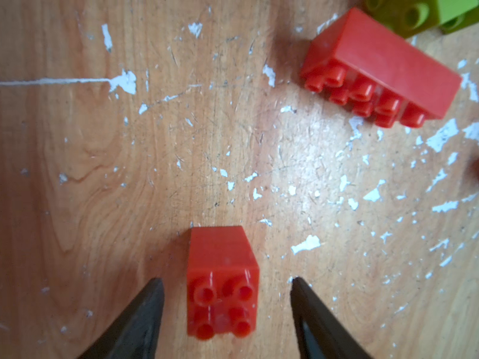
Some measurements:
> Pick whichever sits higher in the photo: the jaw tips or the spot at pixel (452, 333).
the jaw tips
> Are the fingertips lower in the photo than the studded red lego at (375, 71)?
yes
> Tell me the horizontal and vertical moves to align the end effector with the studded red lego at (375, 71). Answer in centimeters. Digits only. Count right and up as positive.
6.8, 8.6
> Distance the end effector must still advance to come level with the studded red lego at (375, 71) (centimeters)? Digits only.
3.9
